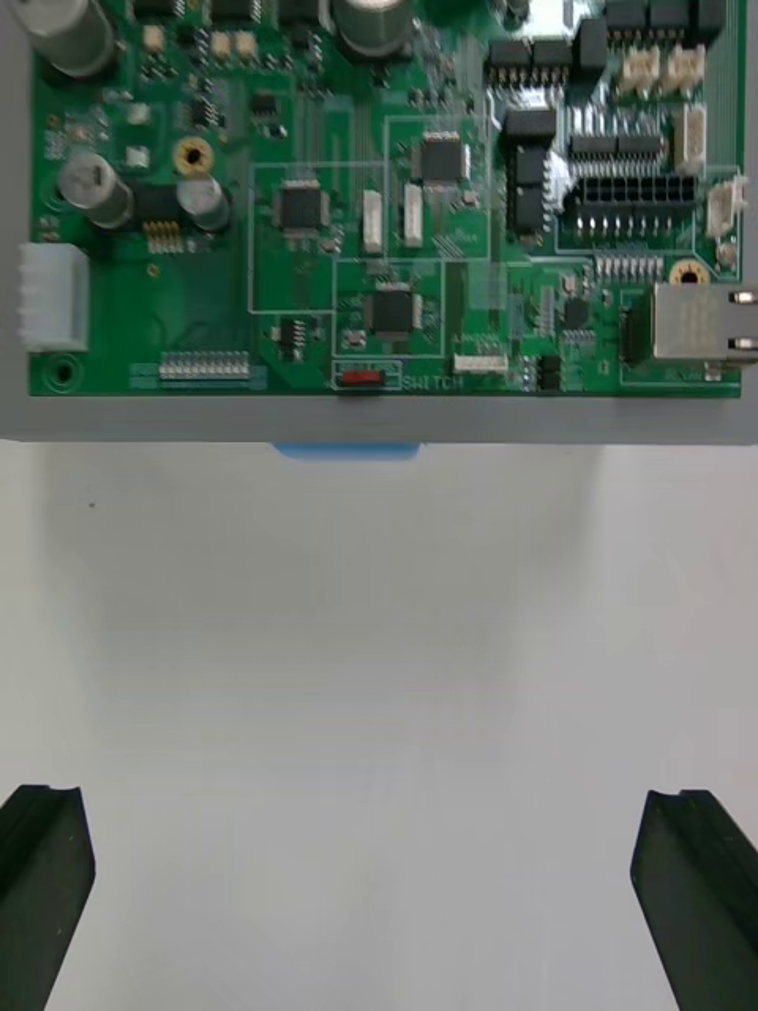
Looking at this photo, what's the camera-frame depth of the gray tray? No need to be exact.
about 151 mm
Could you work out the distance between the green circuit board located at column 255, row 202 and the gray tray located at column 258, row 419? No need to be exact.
about 52 mm
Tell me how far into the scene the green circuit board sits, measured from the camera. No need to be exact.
about 149 mm
